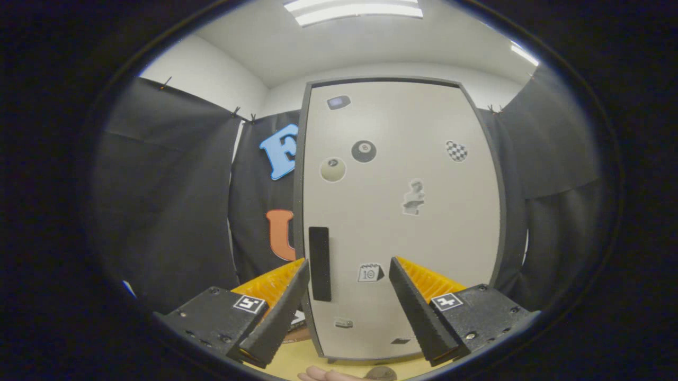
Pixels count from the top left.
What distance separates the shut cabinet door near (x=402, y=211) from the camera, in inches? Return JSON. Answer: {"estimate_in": 10}
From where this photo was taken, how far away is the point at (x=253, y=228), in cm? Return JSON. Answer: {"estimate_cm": 102}
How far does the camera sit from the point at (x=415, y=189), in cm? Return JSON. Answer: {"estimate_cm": 25}
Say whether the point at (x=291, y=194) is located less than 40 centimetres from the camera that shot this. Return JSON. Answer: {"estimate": false}
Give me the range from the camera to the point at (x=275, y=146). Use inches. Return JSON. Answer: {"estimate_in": 43}
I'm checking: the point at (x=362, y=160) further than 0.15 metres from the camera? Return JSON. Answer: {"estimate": true}
